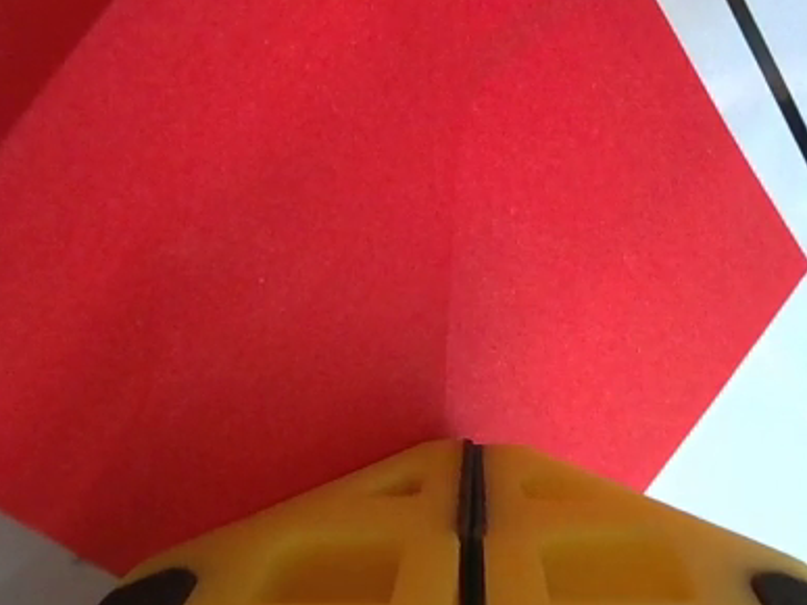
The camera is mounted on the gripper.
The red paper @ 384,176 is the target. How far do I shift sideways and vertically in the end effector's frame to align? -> In the tool frame, pointing the fingers straight at the red paper @ 384,176 calls for a shift of 10 mm to the left and 33 mm up.
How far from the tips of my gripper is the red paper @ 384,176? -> The fingertips are 36 mm from the red paper @ 384,176.
